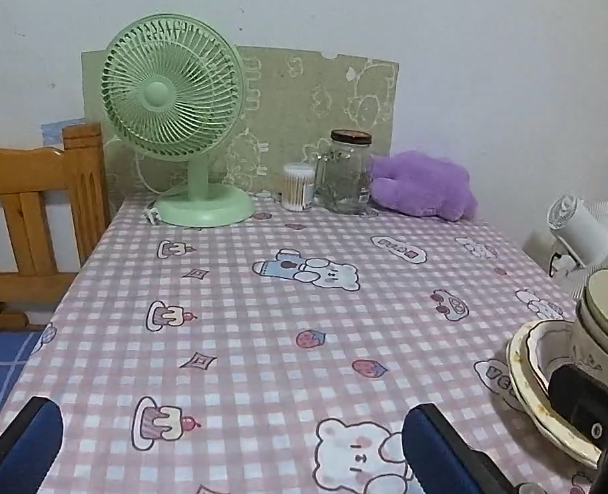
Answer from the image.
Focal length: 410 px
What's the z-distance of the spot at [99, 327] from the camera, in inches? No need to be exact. 15
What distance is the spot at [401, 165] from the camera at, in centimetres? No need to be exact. 76
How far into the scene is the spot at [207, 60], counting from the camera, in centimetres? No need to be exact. 48
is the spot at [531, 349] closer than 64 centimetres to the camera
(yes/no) yes
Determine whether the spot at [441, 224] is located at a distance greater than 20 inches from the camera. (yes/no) yes
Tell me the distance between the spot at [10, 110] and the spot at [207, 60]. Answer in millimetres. 470
